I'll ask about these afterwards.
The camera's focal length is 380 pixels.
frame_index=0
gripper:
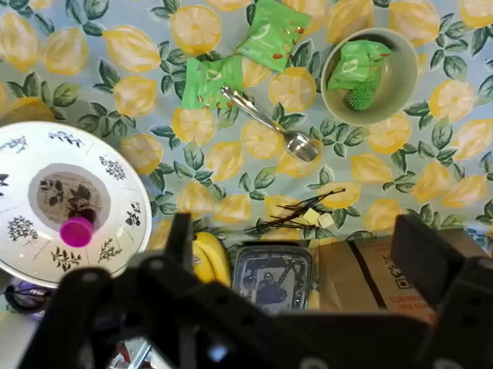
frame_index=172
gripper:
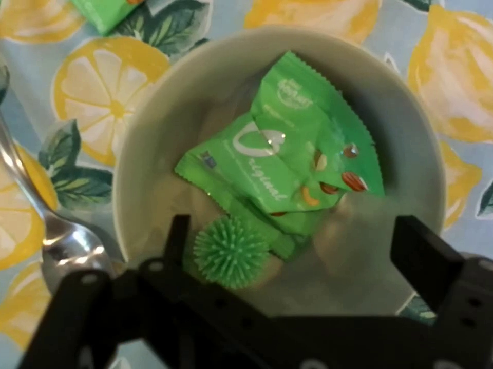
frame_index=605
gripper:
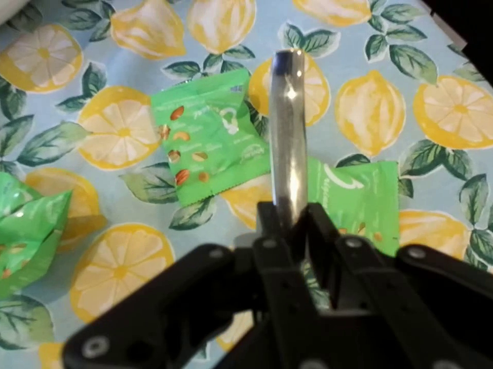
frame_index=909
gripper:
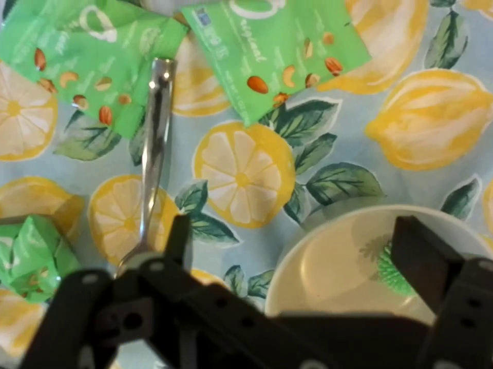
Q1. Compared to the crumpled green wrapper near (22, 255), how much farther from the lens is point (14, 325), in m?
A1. 0.057

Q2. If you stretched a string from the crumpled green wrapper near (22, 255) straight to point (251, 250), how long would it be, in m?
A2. 0.166

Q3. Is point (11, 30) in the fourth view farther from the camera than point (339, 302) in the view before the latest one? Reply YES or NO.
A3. YES.

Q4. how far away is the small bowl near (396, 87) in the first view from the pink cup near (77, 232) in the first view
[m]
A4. 0.605

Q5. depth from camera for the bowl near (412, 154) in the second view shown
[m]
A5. 0.187

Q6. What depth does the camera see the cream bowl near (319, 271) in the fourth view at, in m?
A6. 0.295

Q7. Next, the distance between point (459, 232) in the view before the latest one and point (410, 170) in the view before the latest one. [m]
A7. 0.060

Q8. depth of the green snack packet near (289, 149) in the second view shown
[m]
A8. 0.194

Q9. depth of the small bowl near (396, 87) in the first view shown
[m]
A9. 0.617

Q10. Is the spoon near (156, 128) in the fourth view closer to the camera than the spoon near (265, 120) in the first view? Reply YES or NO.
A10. YES.

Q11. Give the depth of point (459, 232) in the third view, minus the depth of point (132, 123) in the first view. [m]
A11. -0.339

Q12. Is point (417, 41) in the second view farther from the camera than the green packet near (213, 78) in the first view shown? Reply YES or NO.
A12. NO.

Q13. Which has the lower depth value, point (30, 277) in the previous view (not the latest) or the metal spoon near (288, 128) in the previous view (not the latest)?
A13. metal spoon near (288, 128) in the previous view (not the latest)

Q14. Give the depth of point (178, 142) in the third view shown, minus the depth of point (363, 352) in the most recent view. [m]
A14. 0.219

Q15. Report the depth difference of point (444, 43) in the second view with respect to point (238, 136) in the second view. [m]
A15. 0.042

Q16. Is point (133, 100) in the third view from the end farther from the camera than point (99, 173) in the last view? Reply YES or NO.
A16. NO.

